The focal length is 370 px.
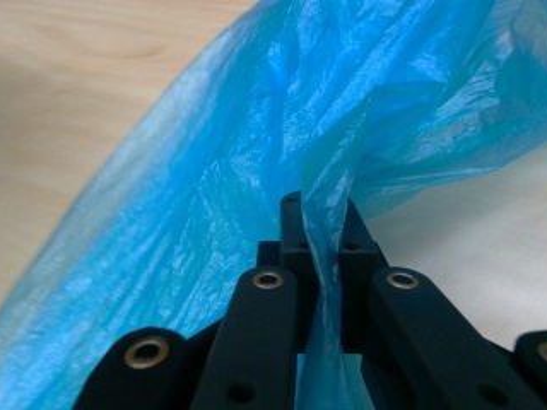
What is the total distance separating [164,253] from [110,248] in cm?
2.9

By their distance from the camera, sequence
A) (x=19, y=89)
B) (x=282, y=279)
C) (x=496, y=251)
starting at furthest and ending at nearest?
(x=19, y=89)
(x=496, y=251)
(x=282, y=279)

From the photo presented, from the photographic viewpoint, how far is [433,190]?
0.473 feet

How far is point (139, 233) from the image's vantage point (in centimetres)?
15.9

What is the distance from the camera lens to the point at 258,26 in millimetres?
177

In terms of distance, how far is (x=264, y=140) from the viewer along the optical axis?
15.6cm

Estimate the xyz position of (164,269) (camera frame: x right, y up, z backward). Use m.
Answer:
(-0.041, -0.024, -0.141)

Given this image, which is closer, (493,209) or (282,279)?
(282,279)

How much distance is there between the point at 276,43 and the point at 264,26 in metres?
0.013

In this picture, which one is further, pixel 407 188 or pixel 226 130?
pixel 226 130

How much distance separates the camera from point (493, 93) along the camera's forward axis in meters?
0.139

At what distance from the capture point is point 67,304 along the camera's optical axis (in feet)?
0.485

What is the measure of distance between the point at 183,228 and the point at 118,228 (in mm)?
34

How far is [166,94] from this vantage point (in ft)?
0.647

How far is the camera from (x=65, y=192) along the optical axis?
17.7 cm

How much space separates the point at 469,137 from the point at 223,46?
0.131 metres

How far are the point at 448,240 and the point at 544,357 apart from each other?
88 millimetres

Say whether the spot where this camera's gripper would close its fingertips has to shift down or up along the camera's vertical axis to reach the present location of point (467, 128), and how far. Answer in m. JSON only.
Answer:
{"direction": "up", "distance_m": 0.037}

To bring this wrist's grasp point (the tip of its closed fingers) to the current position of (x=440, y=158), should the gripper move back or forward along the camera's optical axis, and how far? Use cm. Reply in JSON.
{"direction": "forward", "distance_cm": 2.4}

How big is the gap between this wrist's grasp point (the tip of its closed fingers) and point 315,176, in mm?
18

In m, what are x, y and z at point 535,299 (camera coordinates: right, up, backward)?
(0.089, -0.032, -0.124)

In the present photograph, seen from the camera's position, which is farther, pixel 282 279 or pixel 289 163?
pixel 289 163

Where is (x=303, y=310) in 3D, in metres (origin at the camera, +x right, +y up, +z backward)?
(0.007, -0.023, -0.081)

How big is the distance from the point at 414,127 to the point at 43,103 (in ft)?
0.659

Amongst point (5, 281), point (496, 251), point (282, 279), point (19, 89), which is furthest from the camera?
point (19, 89)

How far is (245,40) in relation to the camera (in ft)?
0.594

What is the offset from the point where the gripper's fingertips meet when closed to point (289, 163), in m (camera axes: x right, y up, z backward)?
(-0.004, 0.024, -0.026)
